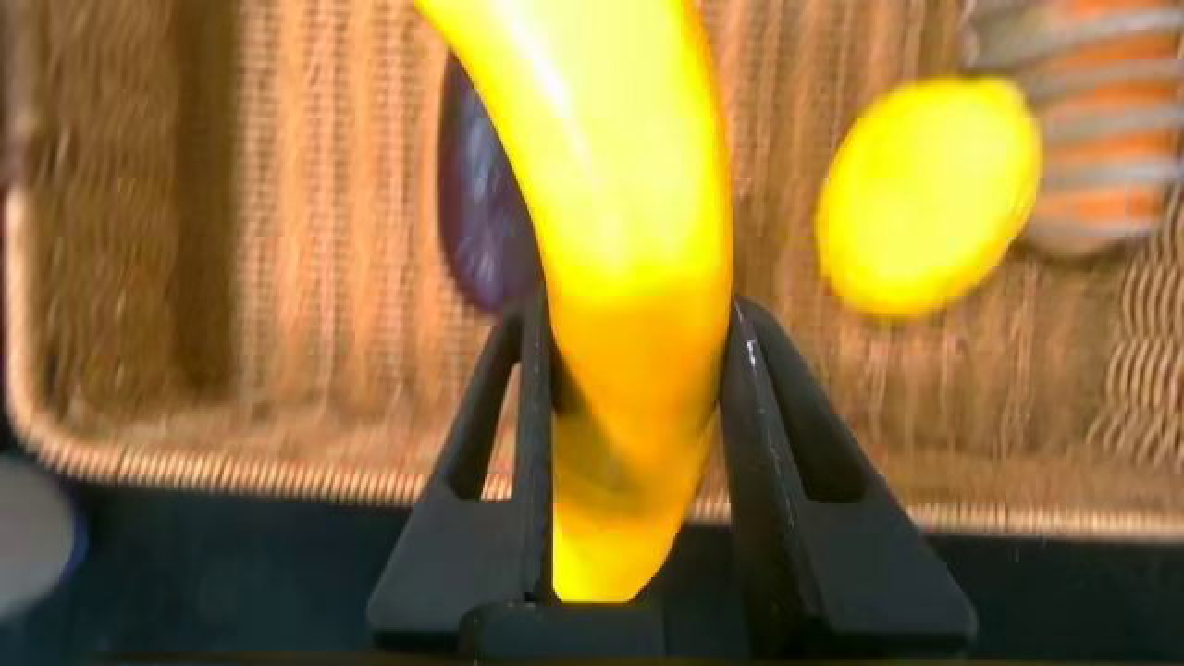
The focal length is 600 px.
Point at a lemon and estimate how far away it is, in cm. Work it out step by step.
Pixel: (931, 185)
Opposite edges: (928, 80), (928, 311)
Apparent size = 311 − 80 = 231 px
Physical size ≈ 7.4 cm
Depth = focal length × physical size ÷ apparent size = 600 × 7.4 ÷ 231 = 19.2 cm
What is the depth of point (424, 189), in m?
0.24
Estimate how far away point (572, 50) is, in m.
0.09
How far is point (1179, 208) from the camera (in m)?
0.22
